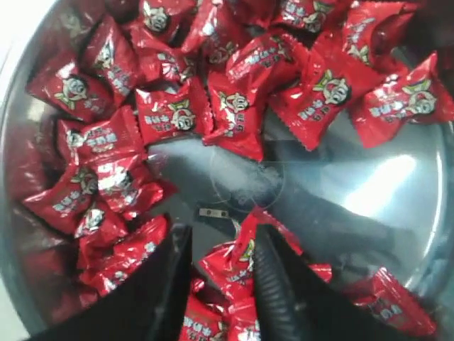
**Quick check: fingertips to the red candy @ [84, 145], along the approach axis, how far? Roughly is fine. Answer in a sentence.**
The approach depth from the fingertips to the red candy @ [84, 145] is about 0.07 m.

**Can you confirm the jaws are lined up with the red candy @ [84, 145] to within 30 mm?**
no

